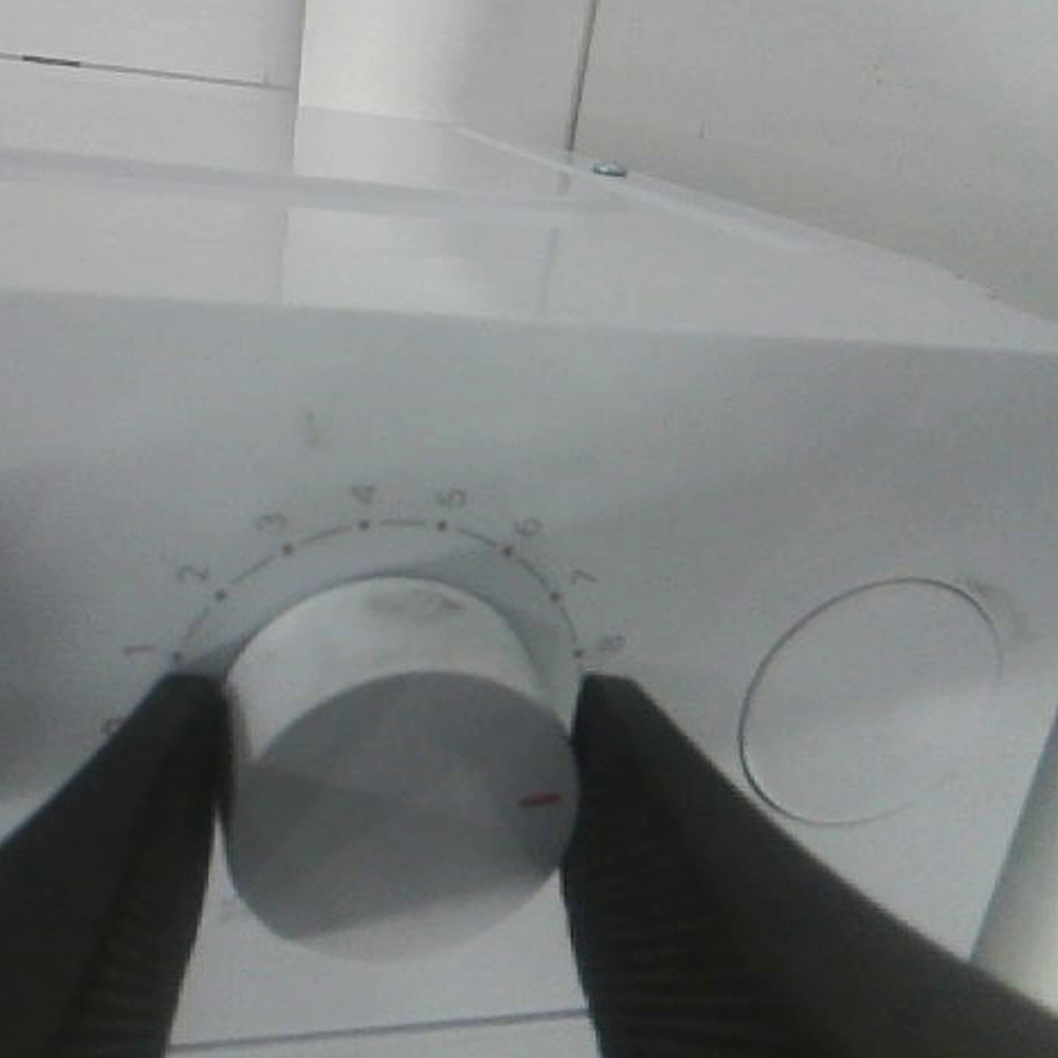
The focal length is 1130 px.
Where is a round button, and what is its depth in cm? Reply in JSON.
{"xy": [871, 669], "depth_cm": 13.3}
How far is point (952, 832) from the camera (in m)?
0.148
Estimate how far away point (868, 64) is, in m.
0.220
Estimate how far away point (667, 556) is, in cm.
12.2
